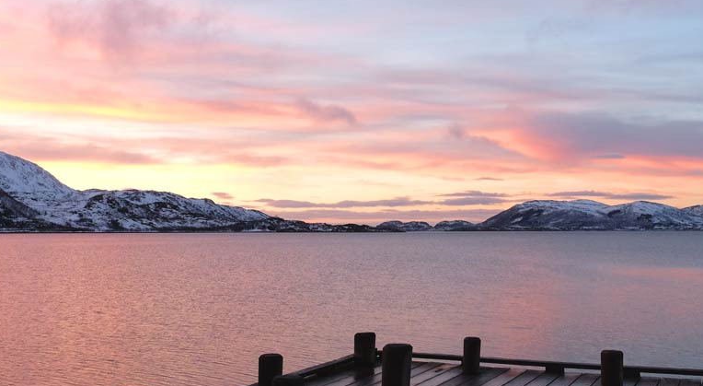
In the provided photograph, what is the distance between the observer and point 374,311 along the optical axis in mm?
49947

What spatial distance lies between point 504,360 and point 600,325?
2923 cm

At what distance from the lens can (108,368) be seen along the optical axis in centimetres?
3064

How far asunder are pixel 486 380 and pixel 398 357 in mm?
3503

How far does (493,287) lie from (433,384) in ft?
184

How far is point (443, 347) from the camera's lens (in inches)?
1435

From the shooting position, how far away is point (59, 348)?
3624cm

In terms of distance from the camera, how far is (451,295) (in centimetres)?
6195

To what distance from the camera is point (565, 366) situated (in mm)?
15535

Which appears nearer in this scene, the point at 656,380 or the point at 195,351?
the point at 656,380

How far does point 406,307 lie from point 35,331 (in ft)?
77.4

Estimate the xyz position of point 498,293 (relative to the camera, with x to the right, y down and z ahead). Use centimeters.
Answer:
(1215, 831, 6382)

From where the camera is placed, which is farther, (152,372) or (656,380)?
(152,372)

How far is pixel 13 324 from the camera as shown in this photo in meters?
44.7

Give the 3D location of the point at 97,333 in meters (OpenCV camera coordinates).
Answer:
(-13.15, 7.34, 40.86)

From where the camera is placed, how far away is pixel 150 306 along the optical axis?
54.1 meters

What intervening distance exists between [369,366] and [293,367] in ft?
50.7

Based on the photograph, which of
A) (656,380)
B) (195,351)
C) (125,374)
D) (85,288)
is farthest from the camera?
(85,288)

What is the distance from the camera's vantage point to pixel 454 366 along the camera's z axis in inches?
643

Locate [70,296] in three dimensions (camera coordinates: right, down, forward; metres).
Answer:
(-22.31, 8.22, 62.54)

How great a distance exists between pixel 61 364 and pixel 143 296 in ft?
99.3

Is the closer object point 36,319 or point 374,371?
point 374,371

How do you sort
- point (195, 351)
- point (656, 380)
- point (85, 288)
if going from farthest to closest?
point (85, 288), point (195, 351), point (656, 380)
